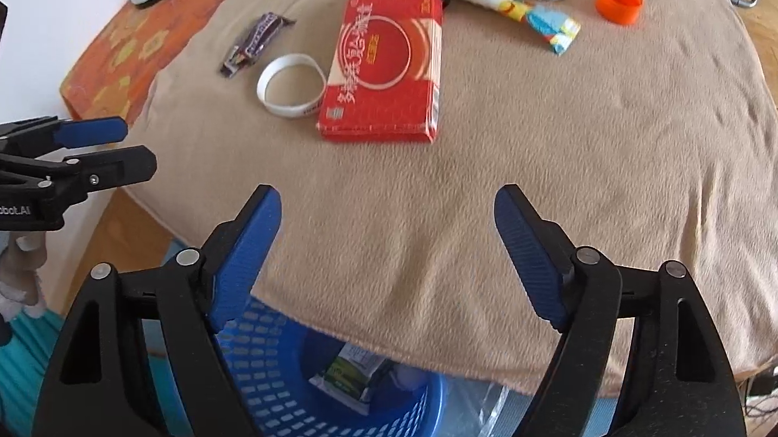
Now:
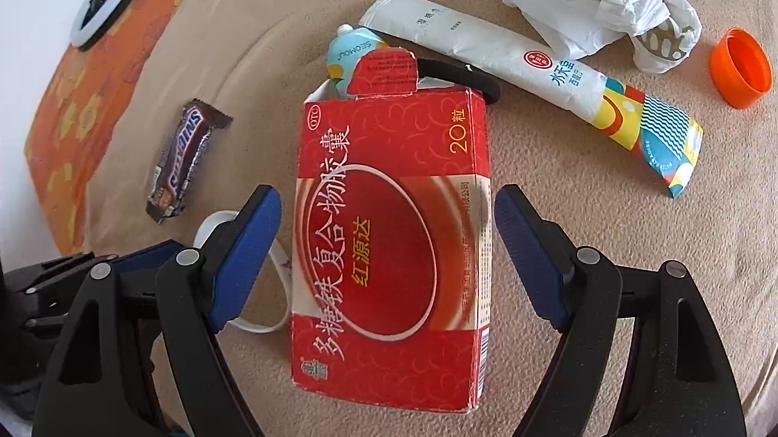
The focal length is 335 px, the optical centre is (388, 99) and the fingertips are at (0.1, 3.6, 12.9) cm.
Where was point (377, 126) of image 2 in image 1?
[386, 3]
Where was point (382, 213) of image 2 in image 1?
[385, 33]
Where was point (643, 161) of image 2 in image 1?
[529, 27]
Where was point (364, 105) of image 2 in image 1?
out of view
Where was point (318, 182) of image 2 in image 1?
[353, 24]
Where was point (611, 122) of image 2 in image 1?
[507, 8]
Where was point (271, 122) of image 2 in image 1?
[322, 21]
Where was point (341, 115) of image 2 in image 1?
[369, 0]
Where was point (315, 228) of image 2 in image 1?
[349, 42]
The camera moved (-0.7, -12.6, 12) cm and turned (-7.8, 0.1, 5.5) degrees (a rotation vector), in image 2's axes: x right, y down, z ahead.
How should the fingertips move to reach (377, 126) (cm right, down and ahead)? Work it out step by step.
Match in image 1: (386, 3)
Lens distortion: small
With the camera's turn undone = (386, 3) rotated by (7.8, -0.1, -5.5) degrees = (373, -48)
Shift in y = -48 - 126 = -174 px
Pixels from centre = -48 - 99 = -147 px
Depth = (focal length · move down - pixels from centre · move ahead) / shift = (335 · (-12.6) - (-147) · 12) / (-174) = (-4221 - (-1764)) / (-174) = -2457 / (-174) = 14.1 cm
Right of the camera = (x - centre x) · depth / focal length = (377 - 388) · 14.1 / 335 = -0.5 cm
Down from the camera = (y - centre y) · depth / focal length = (126 - 99) · 14.1 / 335 = 1.1 cm
From the fingertips = (right, down, depth) - fingertips = (-0.5, 1.1, 14.1) - (0.1, 3.6, 12.9) = (-0.6, -2.5, 1.2) cm
Would closing now pinch that exact spot? no
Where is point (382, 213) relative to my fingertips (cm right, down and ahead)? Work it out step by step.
Match in image 1: (385, 33)
Lens distortion: small
With the camera's turn undone = (385, 33) rotated by (7.8, -0.1, -5.5) degrees = (376, -15)
Shift in y = -15 - 213 = -228 px
Pixels from centre = -15 - 99 = -114 px
Depth = (focal length · move down - pixels from centre · move ahead) / shift = (335 · (-12.6) - (-114) · 12) / (-228) = (-4221 - (-1368)) / (-228) = -2853 / (-228) = 12.5 cm
Right of the camera ≈ -0.2 cm
Down from the camera ≈ 4.5 cm
From the fingertips = (right, down, depth) - fingertips = (-0.2, 4.5, 12.5) - (0.1, 3.6, 12.9) = (-0.3, 0.9, -0.4) cm
Would closing now pinch that exact spot? yes
